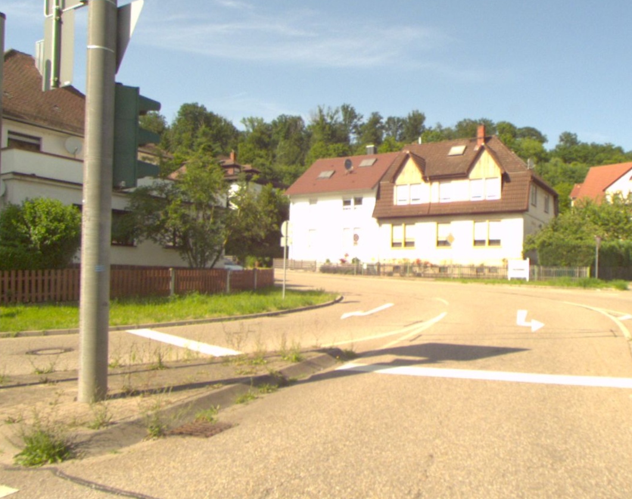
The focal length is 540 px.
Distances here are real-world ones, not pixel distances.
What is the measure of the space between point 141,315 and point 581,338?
11.7 m

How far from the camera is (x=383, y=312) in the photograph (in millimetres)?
17047

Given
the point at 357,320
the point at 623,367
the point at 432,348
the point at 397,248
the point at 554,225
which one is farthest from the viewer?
the point at 397,248

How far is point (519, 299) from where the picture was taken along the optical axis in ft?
69.8

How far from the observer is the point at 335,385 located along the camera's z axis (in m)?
7.48

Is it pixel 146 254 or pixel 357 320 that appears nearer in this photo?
pixel 357 320

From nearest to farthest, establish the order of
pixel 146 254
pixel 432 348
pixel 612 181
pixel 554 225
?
1. pixel 432 348
2. pixel 146 254
3. pixel 554 225
4. pixel 612 181

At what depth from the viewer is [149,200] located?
2233 cm

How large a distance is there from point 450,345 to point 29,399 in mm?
7489

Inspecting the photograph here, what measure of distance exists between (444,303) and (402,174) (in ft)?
84.4

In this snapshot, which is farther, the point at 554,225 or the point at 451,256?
the point at 451,256

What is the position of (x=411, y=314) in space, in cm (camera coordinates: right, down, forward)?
(312, 208, 1688)

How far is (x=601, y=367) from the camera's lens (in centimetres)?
827

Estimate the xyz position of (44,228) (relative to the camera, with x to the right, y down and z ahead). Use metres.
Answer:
(-7.37, -0.54, 16.00)

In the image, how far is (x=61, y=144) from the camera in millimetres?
26229

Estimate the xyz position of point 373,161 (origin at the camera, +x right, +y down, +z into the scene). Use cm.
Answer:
(533, -757, 4699)

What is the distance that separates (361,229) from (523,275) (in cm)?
1571

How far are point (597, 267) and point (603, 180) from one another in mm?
44055

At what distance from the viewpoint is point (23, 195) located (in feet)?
65.3

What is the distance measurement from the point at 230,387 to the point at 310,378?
1.36 meters

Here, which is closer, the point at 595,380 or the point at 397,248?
the point at 595,380

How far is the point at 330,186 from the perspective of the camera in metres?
45.8

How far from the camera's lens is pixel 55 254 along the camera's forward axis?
54.2 ft
